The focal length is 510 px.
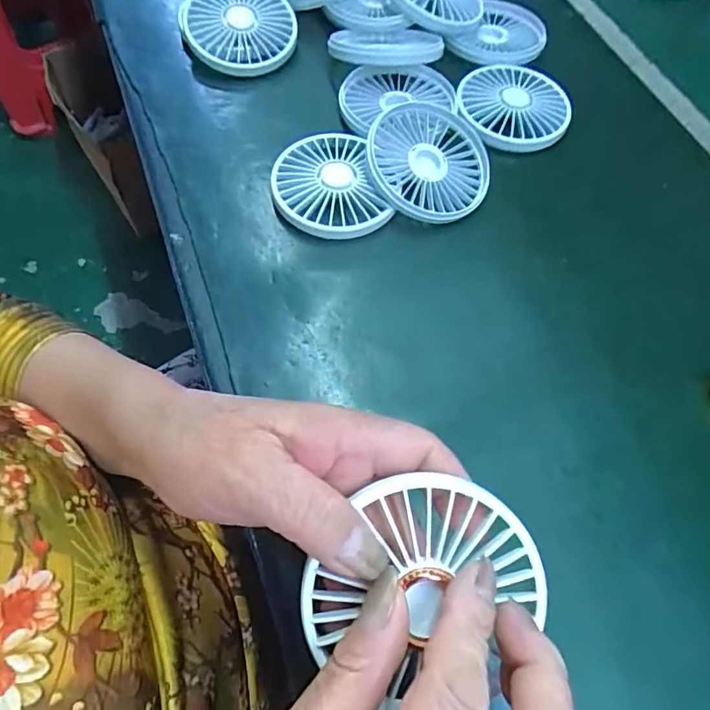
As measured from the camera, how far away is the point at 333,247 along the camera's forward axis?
33.9cm

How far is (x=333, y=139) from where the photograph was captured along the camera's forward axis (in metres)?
0.375

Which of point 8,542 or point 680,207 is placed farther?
point 680,207

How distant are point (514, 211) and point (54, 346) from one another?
0.300 m

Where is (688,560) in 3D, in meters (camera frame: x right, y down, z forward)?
(0.169, 0.105, 0.261)

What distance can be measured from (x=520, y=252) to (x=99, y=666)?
314mm

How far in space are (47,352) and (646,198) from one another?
0.414 m

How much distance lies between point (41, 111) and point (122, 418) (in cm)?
115.2

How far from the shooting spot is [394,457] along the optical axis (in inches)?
7.59

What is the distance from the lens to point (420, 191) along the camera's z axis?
360mm

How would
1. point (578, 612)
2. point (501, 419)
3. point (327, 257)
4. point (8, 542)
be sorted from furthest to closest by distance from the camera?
point (327, 257) → point (501, 419) → point (578, 612) → point (8, 542)

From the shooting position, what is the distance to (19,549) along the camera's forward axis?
0.608 ft

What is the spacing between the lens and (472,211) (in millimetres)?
359

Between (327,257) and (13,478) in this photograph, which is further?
(327,257)

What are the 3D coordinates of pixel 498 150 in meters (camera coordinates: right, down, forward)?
(0.111, -0.158, 0.397)

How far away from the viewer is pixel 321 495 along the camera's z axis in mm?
168

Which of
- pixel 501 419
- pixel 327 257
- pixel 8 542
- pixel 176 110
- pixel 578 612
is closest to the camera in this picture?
pixel 8 542

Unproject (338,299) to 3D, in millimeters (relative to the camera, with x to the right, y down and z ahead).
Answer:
(-10, -34, 317)

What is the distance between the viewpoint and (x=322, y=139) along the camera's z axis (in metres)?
0.373

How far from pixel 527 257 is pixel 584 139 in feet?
0.466

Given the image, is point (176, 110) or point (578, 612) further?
point (176, 110)

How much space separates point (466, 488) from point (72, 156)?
1.202 m

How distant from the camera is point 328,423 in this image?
0.604 ft
